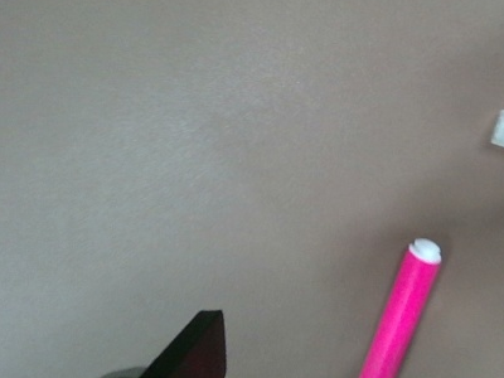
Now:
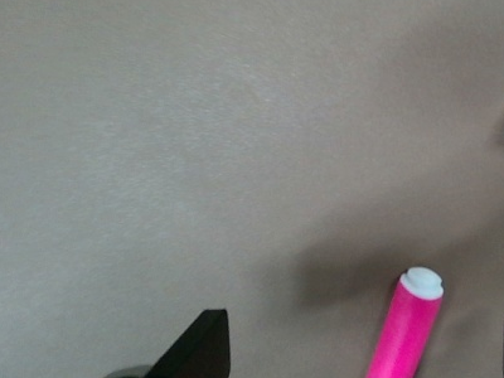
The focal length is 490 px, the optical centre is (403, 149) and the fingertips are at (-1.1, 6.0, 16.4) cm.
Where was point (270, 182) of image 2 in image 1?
[311, 170]
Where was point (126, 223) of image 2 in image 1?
[196, 200]
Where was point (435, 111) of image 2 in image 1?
[439, 121]
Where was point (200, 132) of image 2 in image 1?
[259, 131]
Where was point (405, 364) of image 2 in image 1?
[405, 325]
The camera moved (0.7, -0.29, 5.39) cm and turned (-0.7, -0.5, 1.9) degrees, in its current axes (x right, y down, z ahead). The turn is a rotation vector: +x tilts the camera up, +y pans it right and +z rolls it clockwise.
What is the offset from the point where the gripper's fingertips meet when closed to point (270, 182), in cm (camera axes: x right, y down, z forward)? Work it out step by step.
Same point in image 1: (311, 170)
Lens distortion: small
With the camera's turn undone = (311, 170) rotated by (0.7, 0.5, -1.9) degrees = (316, 167)
Disparity in x = 316 - 270 = 46 px
Pixels from centre = 316 - 403 = -87 px
Depth = (focal length · move right - pixels from centre · move ahead) / disparity = (490 · 0.7 - (-87) · 5.39) / 46 = (343 - (-468.93)) / 46 = 811.93 / 46 = 17.7 cm
Right of the camera = (x - centre x) · depth / focal length = (270 - 403) · 17.7 / 490 = -4.8 cm
Down from the camera = (y - centre y) · depth / focal length = (182 - 149) · 17.7 / 490 = 1.2 cm
From the fingertips = (right, down, depth) - fingertips = (-4.8, 1.2, 17.7) - (-1.1, 6.0, 16.4) = (-3.7, -4.8, 1.3) cm
Between the fingers? no
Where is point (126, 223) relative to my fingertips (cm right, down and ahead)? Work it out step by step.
Same point in image 1: (196, 200)
Lens distortion: small
With the camera's turn undone = (196, 200) rotated by (0.7, 0.5, -1.9) degrees = (203, 201)
Disparity in x = 203 - 126 = 77 px
Pixels from centre = 203 - 403 = -200 px
Depth = (focal length · move right - pixels from centre · move ahead) / disparity = (490 · 0.7 - (-200) · 5.39) / 77 = (343 - (-1078)) / 77 = 1421 / 77 = 18.5 cm
Right of the camera = (x - centre x) · depth / focal length = (126 - 403) · 18.5 / 490 = -10.5 cm
Down from the camera = (y - centre y) · depth / focal length = (223 - 149) · 18.5 / 490 = 2.8 cm
From the fingertips = (right, down, depth) - fingertips = (-10.5, 2.8, 18.5) - (-1.1, 6.0, 16.4) = (-9.4, -3.2, 2.1) cm
Between the fingers? no
